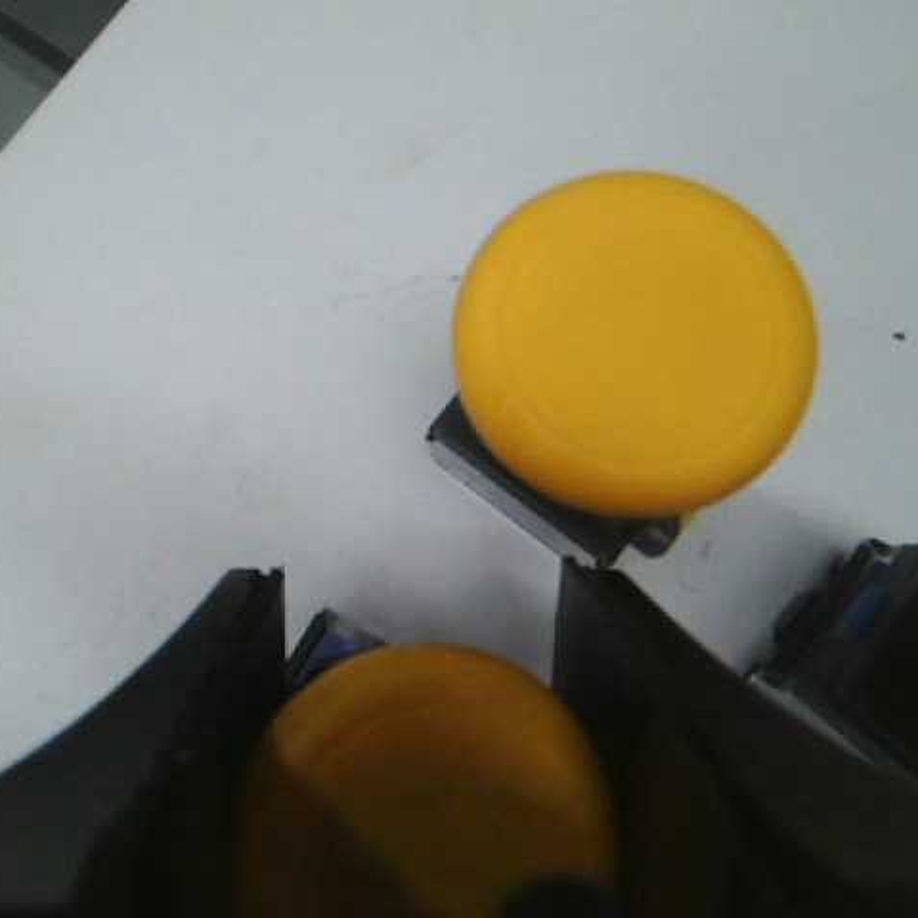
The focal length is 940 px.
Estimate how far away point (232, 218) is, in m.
0.182
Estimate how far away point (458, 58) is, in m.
0.189
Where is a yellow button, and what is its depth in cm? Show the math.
Location: (633, 324)
Edges: (454, 345), (815, 345)
Apparent span = 815 - 454 = 361 px
Real span ~ 3.7 cm
Distance from the camera = focal length * real span / apparent span = 940 * 3.7 / 361 = 9.6 cm
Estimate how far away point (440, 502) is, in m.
0.169
